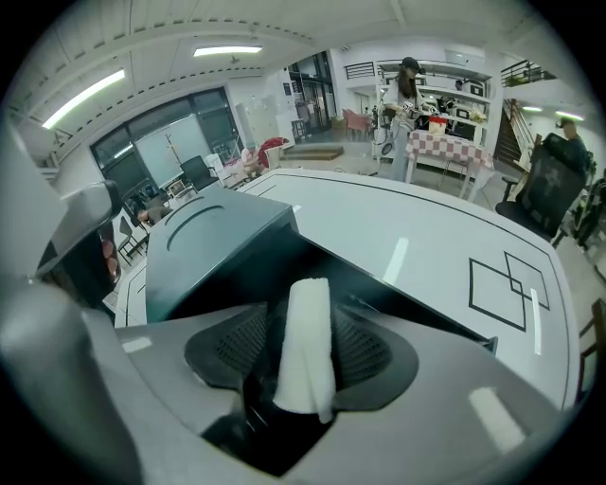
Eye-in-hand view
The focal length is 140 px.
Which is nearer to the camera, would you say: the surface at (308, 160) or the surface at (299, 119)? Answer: The surface at (308, 160) is the nearer one.
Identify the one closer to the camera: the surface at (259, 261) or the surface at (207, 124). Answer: The surface at (259, 261) is closer.
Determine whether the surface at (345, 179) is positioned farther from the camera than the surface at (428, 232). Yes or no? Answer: Yes.
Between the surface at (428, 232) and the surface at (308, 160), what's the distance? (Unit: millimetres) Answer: Close to 3696 millimeters.
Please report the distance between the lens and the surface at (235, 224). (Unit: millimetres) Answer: It's roughly 125 millimeters from the lens.
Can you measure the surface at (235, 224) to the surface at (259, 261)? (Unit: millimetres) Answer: The distance is about 42 millimeters.
